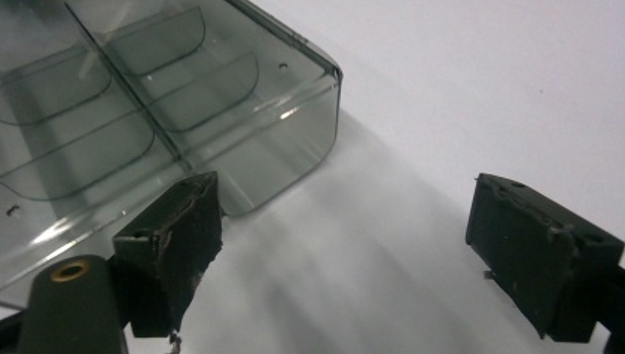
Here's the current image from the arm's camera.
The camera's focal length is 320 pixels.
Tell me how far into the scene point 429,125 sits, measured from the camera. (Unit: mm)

169mm

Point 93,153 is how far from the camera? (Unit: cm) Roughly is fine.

16cm

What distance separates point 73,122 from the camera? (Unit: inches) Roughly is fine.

7in

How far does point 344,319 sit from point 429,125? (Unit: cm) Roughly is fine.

11cm

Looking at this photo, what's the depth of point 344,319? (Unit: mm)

117mm

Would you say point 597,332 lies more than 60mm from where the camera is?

Yes

